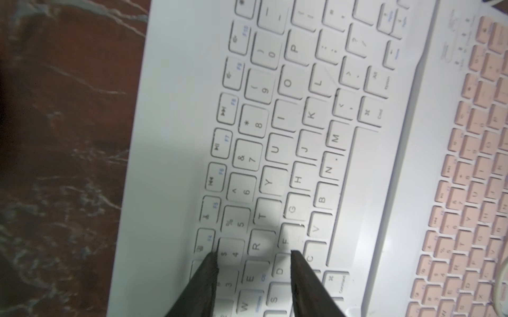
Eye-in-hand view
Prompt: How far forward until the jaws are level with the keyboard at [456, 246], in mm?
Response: About 17 mm

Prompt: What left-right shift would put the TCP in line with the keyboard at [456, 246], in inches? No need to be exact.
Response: 5 in to the right

